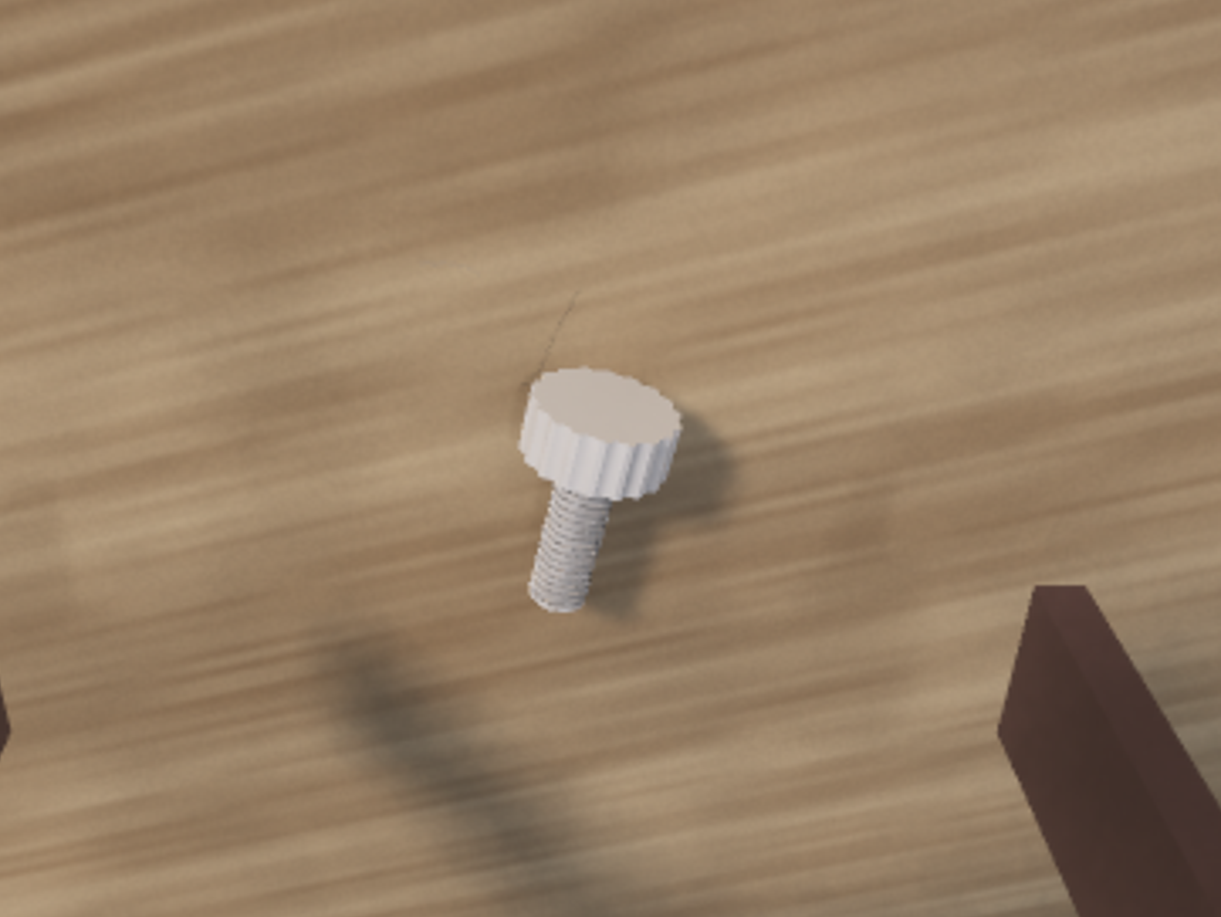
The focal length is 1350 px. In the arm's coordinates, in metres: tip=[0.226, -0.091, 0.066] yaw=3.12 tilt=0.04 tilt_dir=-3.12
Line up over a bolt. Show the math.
Bolt: at (593, 458)
Spot straight below the gripper: (493, 433)
Offset right in the image ~ 0.011 m
Offset up in the image ~ 0.007 m
Image right, in the arm's axes = (cos(yaw), sin(yaw)) = (cos(3.12), sin(3.12)) = (-1.000, 0.022)
Image up, in the arm's axes = (-sin(yaw), cos(yaw)) = (-0.022, -1.000)
Move = offset right * image right + offset up * image up = 0.011 * (-1.000, 0.022) + 0.007 * (-0.022, -1.000) = (-0.011, -0.007) m
Goal = tip + move = (0.226, -0.091) + (-0.011, -0.007) = (0.215, -0.098) m
Distance to move = sqrt((-0.011)**2 + (-0.007)**2) = 0.013 m
Already lined up (within 0.02 m)? 0.013 < 0.02, so yes
